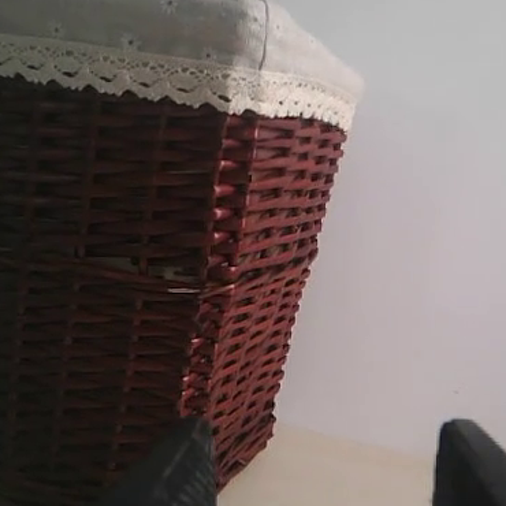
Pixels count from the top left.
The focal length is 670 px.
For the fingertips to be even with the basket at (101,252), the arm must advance 0.293 m.
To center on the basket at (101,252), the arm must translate left.
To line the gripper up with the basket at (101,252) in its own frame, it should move 0.132 m left and 0.057 m down.
